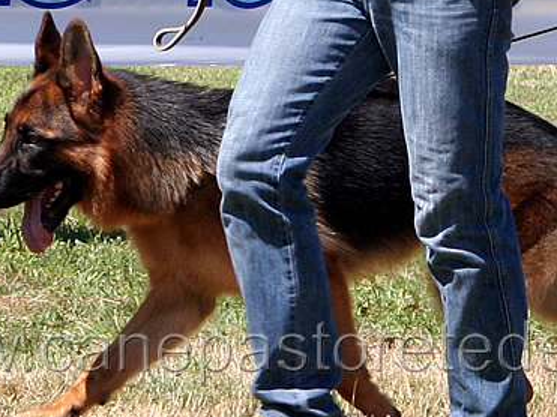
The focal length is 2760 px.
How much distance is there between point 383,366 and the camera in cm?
1006

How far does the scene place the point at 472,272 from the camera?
6486 millimetres

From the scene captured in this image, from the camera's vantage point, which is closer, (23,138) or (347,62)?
(347,62)

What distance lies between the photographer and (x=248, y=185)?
640 cm

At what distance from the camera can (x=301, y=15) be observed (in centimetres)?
644

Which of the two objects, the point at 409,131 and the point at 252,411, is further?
the point at 252,411

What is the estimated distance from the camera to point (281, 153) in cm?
638

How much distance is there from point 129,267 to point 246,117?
5705mm

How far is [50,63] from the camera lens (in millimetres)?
9043

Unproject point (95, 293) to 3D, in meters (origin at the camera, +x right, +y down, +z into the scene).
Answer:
(-0.75, 0.35, 11.38)

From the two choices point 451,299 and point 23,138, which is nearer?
point 451,299

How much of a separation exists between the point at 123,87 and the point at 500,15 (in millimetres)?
2987

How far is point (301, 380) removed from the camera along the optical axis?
6683 millimetres

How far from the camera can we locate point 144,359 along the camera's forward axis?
8.80 metres

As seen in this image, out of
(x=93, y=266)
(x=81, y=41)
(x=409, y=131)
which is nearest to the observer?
(x=409, y=131)

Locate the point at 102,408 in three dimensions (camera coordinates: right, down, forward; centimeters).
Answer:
(-57, 65, 894)

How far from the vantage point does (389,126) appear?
9218 millimetres

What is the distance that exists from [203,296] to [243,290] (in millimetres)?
2339

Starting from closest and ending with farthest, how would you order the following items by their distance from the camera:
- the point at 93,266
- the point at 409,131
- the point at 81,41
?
the point at 409,131 → the point at 81,41 → the point at 93,266

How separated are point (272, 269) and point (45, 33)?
8.91 feet

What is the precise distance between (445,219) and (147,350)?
2.58m

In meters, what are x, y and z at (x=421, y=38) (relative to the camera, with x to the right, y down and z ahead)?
(0.32, -0.38, 6.18)

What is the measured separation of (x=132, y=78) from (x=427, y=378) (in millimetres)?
1554
